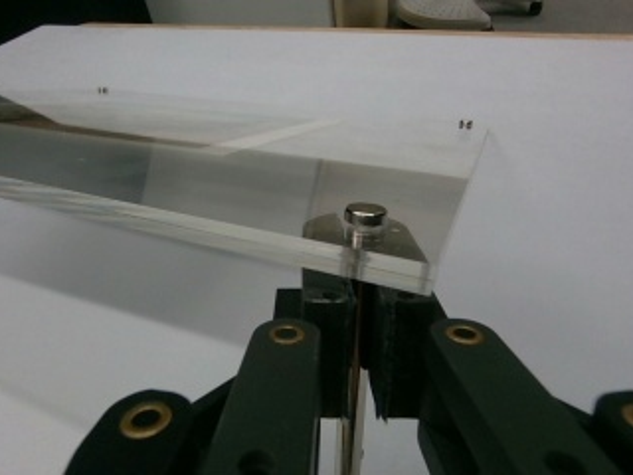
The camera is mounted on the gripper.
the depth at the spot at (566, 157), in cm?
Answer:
24.8 cm
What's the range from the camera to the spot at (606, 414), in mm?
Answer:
55 mm
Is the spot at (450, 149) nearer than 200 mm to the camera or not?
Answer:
No
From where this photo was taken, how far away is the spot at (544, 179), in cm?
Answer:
23.7 cm
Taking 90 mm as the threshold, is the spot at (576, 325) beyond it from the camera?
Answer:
Yes
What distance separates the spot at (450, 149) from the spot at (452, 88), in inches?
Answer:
3.1 in
